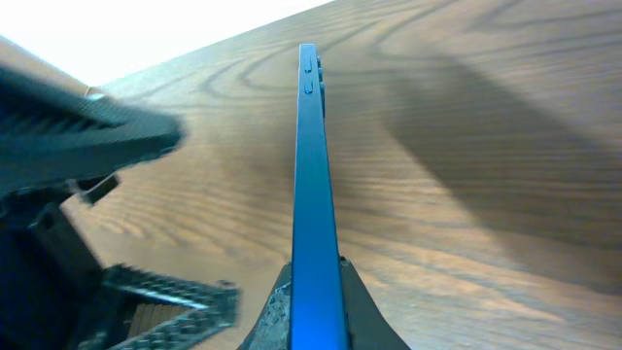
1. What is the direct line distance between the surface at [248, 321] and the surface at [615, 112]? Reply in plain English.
I'd say 32.9 cm.
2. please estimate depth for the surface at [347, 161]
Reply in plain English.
Approximately 30.9 cm.
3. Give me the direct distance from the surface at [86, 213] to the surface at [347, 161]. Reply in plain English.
That's roughly 50.4 cm.
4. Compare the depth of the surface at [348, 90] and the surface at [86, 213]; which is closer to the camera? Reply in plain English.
The surface at [348, 90] is in front.
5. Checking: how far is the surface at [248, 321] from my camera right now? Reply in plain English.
It's about 29.4 cm away.
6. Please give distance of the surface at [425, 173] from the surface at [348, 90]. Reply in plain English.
Roughly 13.4 cm.
